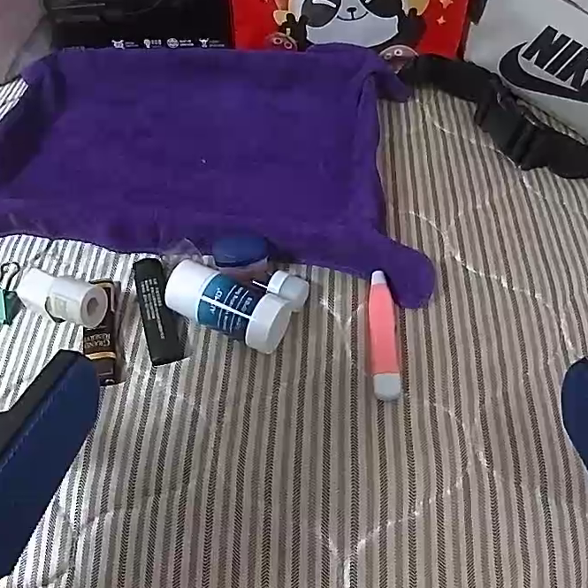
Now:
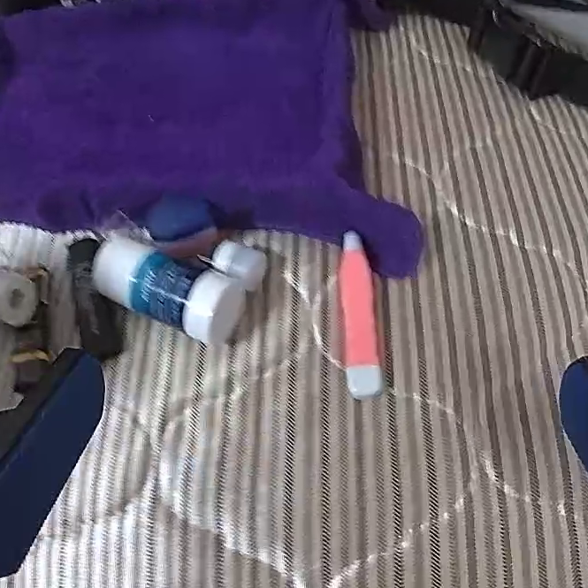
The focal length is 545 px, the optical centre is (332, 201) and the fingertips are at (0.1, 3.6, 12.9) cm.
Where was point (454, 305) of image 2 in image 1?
[457, 332]
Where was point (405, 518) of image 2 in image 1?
[417, 493]
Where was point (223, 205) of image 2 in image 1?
[275, 242]
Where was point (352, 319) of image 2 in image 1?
[377, 338]
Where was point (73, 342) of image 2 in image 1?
[137, 346]
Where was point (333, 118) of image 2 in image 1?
[363, 176]
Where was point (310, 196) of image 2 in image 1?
[345, 239]
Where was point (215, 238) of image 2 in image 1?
[267, 268]
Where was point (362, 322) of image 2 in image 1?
[385, 341]
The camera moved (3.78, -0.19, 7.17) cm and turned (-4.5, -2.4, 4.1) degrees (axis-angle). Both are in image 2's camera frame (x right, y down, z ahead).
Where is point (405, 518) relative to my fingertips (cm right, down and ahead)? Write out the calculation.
In image 1: (417, 493)
Lens distortion: large, but it has little effect on this depth
With the camera's turn undone = (417, 493) rotated by (4.5, 2.4, -4.1) degrees = (456, 435)
Parallax in y = 435 − 518 = -83 px
Pixels from centre = 435 − 201 = 234 px
Depth = (focal length × move down − pixels from centre × move ahead) / parallax = (545 × (-0.19) − 234 × 7.17) / (-83) = (-103.55 − 1677.78) / (-83) = -1781.33 / (-83) = 21.5 cm
Right of the camera ≈ 3.3 cm
Down from the camera ≈ 14.4 cm
Offset = (right, down, depth) − fingertips = (3.3, 14.4, 21.5) − (0.1, 3.6, 12.9) = (3.2, 10.8, 8.6) cm
Would closing now pinch that exact spot? no
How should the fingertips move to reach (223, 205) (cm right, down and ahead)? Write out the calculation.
In image 1: (275, 242)
Lens distortion: small
With the camera's turn undone = (275, 242) rotated by (4.5, 2.4, -4.1) degrees = (300, 202)
Parallax in x = 300 − 223 = 77 px
Pixels from centre = 300 − 332 = -32 px
Depth = (focal length × move right − pixels from centre × move ahead) / parallax = (545 × 3.78 − (-32) × 7.17) / 77 = (2060.1 − (-229.44)) / 77 = 2289.54 / 77 = 29.7 cm
Right of the camera = (x − centre x) × depth / focal length = (223 − 332) × 29.7 / 545 = -5.9 cm
Down from the camera = (y − centre y) × depth / focal length = (205 − 201) × 29.7 / 545 = 0.2 cm
Offset = (right, down, depth) − fingertips = (-5.9, 0.2, 29.7) − (0.1, 3.6, 12.9) = (-6.0, -3.4, 16.8) cm
Would closing now pinch that exact spot? no
